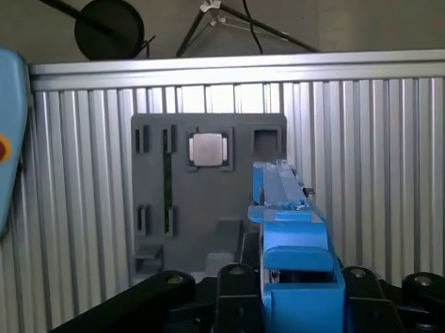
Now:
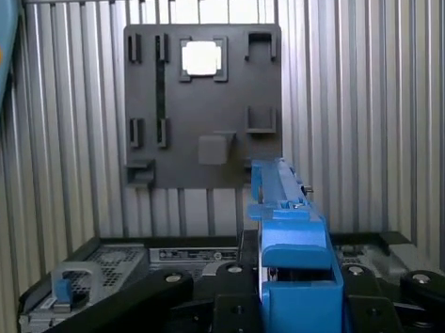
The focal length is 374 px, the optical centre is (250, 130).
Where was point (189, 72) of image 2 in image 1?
[196, 163]
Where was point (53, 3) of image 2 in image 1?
[61, 91]
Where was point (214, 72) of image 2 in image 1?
[220, 163]
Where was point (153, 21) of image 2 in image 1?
[160, 110]
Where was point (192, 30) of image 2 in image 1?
[199, 119]
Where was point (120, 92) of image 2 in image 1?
[128, 179]
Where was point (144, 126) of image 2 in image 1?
[152, 215]
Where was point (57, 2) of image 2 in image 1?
[66, 90]
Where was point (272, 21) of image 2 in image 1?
[277, 110]
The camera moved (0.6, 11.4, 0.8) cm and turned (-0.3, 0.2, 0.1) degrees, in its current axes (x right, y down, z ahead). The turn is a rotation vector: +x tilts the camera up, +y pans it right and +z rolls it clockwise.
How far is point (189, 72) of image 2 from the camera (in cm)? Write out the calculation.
In image 1: (196, 163)
Lens distortion: small
Corrected for the turn = (196, 163) rotated by (0.3, -0.2, -0.1) degrees = (195, 161)
Parallax in y = 161 - 72 = 89 px
Pixels from centre = 161 - 130 = 31 px
Depth = (focal length * move down - pixels from centre * move ahead) / parallax = (374 * 11.4 - 31 * 0.8) / 89 = (4263.6 - 24.8) / 89 = 4238.8 / 89 = 47.6 cm
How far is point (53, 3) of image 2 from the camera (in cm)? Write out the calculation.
In image 1: (61, 91)
Lens distortion: small
Corrected for the turn = (61, 91) rotated by (0.3, -0.2, -0.1) degrees = (59, 89)
Parallax in y = 89 - 3 = 86 px
Pixels from centre = 89 - 130 = -41 px
Depth = (focal length * move down - pixels from centre * move ahead) / parallax = (374 * 11.4 - (-41) * 0.8) / 86 = (4263.6 - (-32.8)) / 86 = 4296.4 / 86 = 50.0 cm
